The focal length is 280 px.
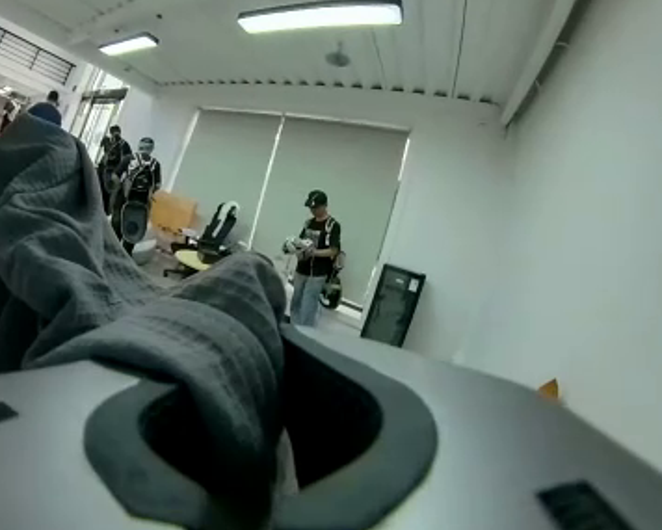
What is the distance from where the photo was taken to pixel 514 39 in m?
1.606

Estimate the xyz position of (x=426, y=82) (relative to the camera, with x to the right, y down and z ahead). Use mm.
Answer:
(1113, -1870, 2591)

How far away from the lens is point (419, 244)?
3.004 metres

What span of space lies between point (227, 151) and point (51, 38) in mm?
3199

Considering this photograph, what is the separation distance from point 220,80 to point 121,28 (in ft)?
5.370

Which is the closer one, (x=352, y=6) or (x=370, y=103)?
(x=352, y=6)

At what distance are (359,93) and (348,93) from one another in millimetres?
145

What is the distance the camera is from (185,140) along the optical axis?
12.151ft

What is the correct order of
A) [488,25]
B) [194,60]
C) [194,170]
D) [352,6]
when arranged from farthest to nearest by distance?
[194,170]
[194,60]
[488,25]
[352,6]

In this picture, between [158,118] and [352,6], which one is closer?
[352,6]

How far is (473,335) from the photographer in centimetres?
270.2

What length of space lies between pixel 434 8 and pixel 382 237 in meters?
2.286

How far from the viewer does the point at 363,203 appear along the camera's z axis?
326.1 centimetres

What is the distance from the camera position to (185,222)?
3644 mm

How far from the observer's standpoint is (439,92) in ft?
8.933

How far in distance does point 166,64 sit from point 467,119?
165.07 inches

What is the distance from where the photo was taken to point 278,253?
3559mm

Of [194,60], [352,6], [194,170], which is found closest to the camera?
[352,6]

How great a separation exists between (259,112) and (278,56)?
3.236 ft

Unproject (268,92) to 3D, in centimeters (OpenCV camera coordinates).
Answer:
(-81.3, -237.5, 332.6)

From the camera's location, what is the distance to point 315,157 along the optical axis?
11.102 ft

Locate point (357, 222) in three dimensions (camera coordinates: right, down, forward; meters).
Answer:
(0.320, -0.488, 3.294)

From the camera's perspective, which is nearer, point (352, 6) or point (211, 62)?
point (352, 6)
